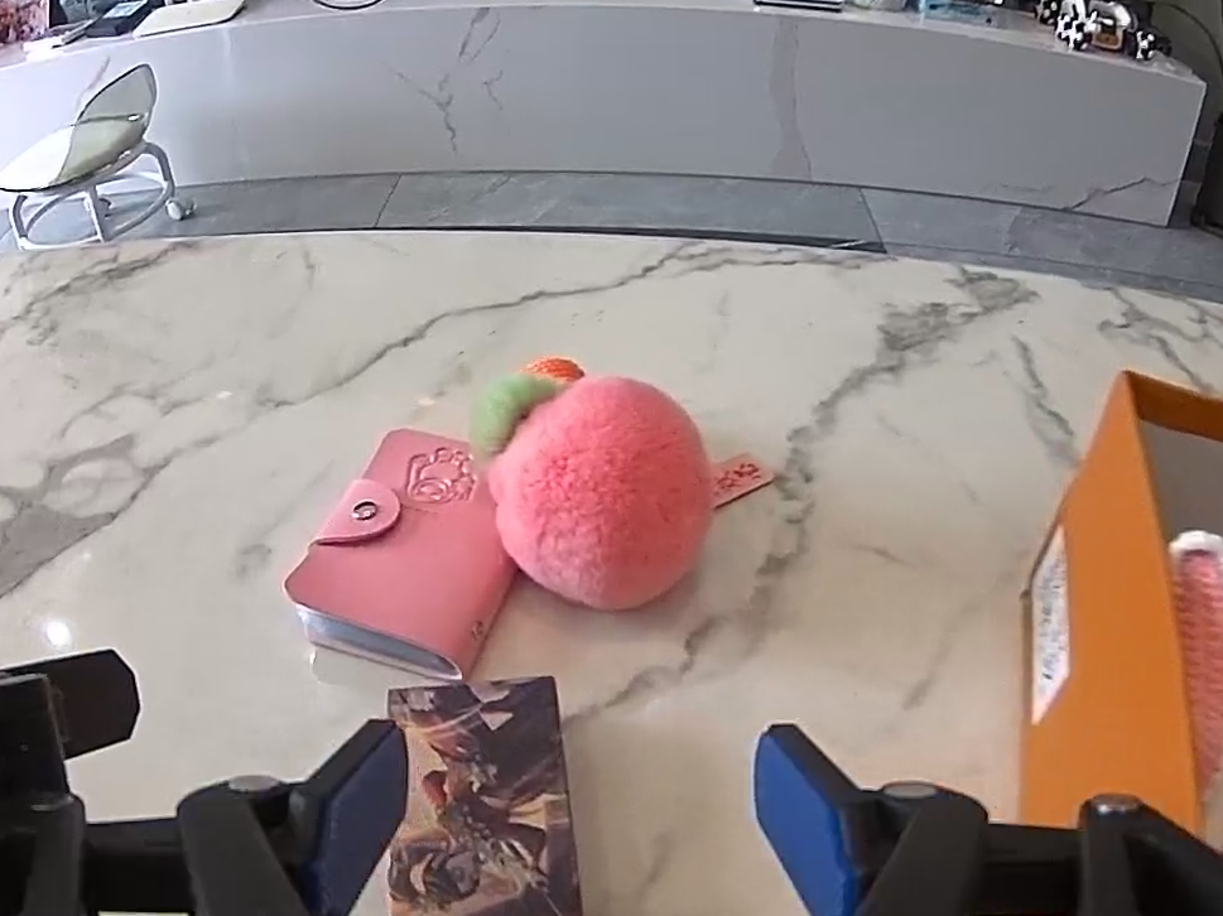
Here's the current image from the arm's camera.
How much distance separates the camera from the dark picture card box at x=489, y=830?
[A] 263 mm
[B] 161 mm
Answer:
A
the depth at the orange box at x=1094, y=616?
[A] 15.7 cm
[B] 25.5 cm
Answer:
B
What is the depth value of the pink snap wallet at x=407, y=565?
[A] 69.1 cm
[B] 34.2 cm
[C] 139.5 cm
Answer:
B
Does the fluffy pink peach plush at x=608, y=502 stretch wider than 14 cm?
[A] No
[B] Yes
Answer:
A
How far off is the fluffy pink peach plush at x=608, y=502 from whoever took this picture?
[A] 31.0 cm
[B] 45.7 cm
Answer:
A
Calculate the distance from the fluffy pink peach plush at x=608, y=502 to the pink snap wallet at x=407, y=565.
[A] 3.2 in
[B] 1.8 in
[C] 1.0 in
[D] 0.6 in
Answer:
A
